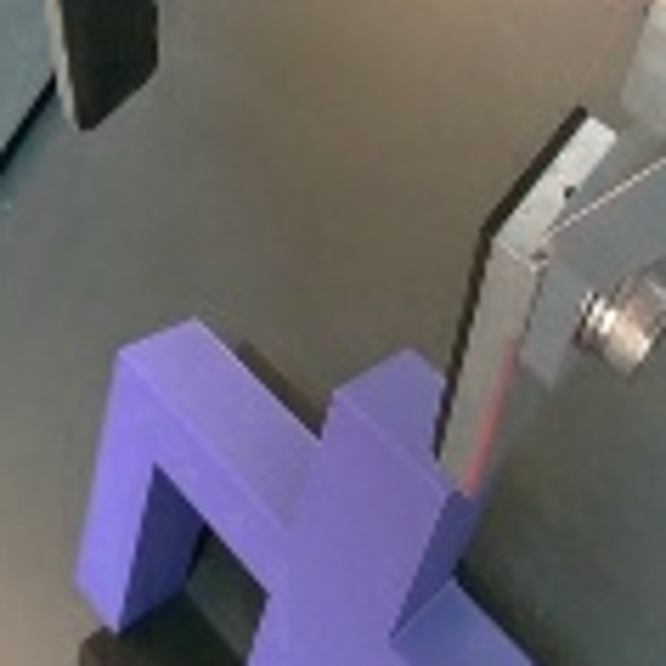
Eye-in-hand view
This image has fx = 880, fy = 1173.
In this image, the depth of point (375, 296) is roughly 30.2 centimeters.
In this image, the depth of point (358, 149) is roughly 31.8 centimeters.
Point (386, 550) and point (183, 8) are 21.9 centimeters apart.
